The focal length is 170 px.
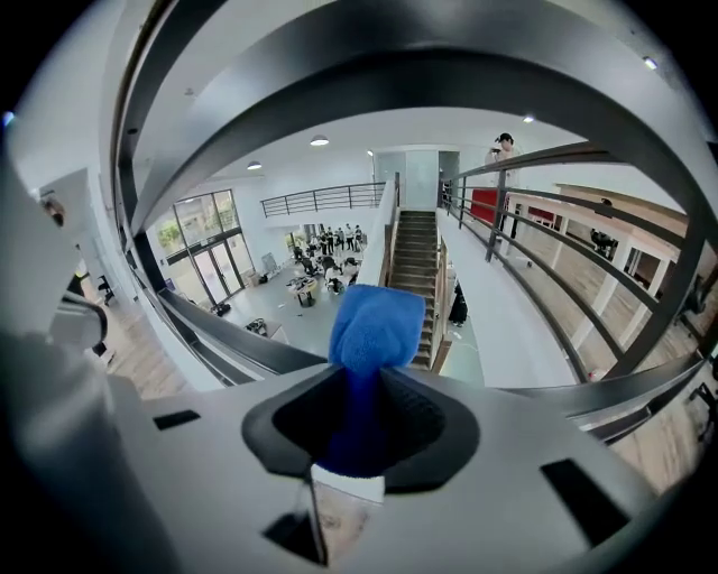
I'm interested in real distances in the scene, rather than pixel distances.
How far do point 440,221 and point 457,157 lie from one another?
3.855 meters

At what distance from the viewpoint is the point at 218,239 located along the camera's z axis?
18.559ft

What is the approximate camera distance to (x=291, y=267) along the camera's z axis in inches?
349.92

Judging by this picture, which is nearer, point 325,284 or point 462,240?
point 462,240

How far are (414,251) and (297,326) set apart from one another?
4.115 meters

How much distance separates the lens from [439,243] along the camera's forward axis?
4659 mm

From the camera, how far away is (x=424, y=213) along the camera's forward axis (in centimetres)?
521.0

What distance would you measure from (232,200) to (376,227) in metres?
6.894

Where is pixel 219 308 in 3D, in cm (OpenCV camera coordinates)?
(-559.4, 112.8, 552.1)

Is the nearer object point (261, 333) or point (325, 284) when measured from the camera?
point (261, 333)

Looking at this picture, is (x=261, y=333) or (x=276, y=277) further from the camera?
(x=276, y=277)

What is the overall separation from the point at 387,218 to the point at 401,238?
102.1cm

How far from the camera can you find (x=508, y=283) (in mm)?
1082

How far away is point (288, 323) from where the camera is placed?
198.01 inches

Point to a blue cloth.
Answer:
[376,326]

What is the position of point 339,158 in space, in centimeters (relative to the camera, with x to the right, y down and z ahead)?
(-79.2, -454.4, 549.0)

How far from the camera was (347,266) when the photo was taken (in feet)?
21.133

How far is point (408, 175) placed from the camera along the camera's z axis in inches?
247.44
